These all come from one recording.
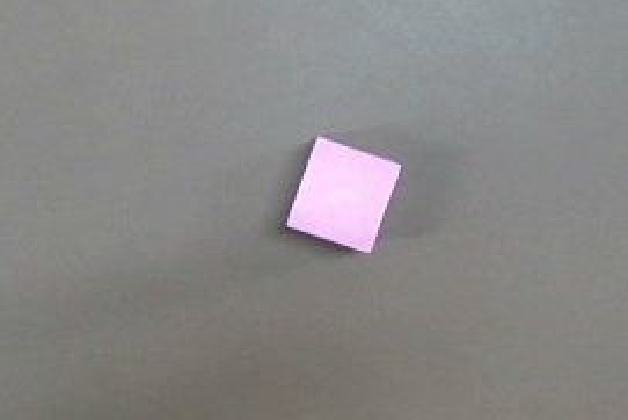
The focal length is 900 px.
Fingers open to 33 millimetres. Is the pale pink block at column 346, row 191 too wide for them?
Yes
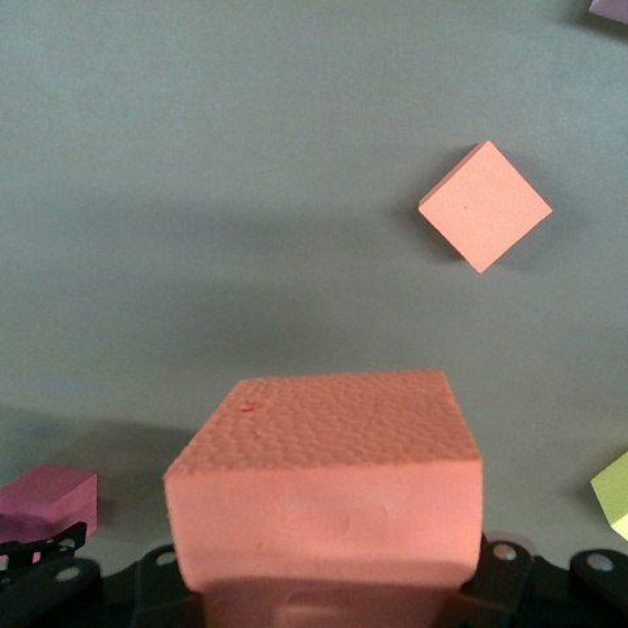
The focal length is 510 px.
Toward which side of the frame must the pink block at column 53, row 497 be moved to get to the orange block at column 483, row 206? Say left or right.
Right
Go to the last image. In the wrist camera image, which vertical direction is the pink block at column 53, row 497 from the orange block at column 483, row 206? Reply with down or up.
Down
